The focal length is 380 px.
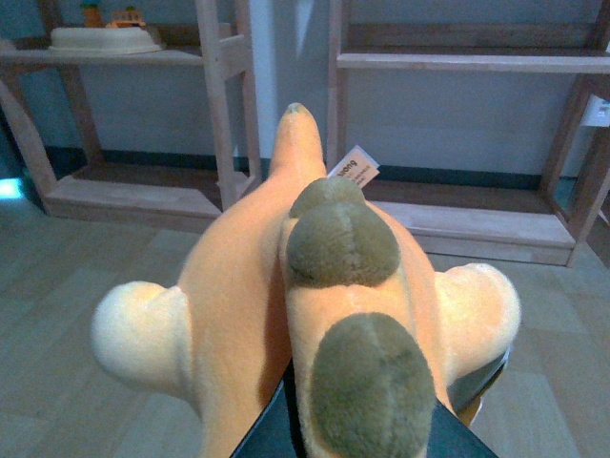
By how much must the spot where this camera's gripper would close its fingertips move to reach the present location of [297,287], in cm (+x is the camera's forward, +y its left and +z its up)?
(-2.7, 0.9, 1.2)

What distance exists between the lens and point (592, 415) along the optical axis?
2.105ft

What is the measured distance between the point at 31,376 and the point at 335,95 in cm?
91.5

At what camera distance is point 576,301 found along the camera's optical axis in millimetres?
845

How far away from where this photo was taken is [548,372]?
708mm

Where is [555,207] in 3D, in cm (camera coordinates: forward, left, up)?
(104.7, -69.7, 7.1)

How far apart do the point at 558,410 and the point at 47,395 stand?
89.5cm

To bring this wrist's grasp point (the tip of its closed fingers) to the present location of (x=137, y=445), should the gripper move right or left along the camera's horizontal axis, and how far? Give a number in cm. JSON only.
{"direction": "left", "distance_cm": 27.7}

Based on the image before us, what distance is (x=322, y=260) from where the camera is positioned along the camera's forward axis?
70 millimetres

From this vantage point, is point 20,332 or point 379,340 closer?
point 379,340

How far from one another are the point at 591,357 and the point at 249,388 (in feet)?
2.872

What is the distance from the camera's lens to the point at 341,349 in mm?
62

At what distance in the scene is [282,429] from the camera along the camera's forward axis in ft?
0.211

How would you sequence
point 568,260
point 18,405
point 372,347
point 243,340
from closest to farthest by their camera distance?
1. point 372,347
2. point 243,340
3. point 18,405
4. point 568,260

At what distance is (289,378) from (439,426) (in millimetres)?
34

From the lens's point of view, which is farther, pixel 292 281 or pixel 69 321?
pixel 69 321

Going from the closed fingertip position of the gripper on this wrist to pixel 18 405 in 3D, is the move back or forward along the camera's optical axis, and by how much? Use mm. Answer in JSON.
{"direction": "forward", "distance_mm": 553}

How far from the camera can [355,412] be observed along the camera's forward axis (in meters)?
0.056

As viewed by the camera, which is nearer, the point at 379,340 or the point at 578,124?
the point at 379,340

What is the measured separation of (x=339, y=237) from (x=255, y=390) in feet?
0.196

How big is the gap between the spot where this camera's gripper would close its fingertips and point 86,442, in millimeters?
700

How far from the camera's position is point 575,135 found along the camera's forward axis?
42.45 inches

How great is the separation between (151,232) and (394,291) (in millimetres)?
1134

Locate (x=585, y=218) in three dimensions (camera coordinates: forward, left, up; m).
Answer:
(0.925, -0.691, 0.034)

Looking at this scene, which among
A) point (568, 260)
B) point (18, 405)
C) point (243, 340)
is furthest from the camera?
point (568, 260)

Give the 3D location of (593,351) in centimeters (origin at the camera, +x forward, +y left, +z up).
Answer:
(74.6, -57.2, -23.6)

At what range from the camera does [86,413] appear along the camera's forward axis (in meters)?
0.646
